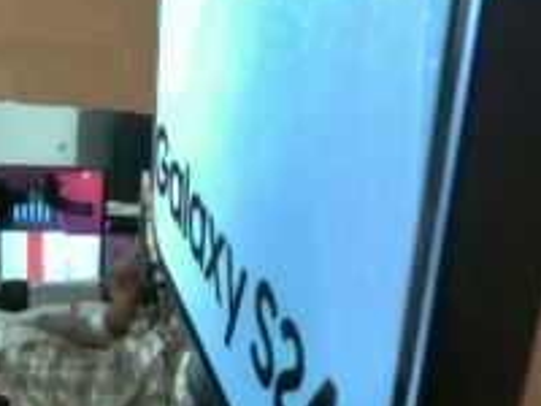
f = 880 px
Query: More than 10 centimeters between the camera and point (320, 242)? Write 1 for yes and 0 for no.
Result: 0
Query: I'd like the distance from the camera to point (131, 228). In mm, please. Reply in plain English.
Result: Along the camera's viewing axis, point (131, 228) is 2486 millimeters out.
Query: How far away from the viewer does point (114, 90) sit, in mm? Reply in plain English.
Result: Seen from the camera, point (114, 90) lies at a depth of 824 millimeters.
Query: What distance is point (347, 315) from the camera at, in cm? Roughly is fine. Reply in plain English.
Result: Point (347, 315) lies at roughly 6 centimeters from the camera.
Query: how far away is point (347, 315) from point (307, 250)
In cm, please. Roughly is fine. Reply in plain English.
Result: The actual distance between point (307, 250) and point (347, 315) is close to 1 centimeter.
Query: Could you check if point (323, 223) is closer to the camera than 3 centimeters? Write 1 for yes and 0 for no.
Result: 0
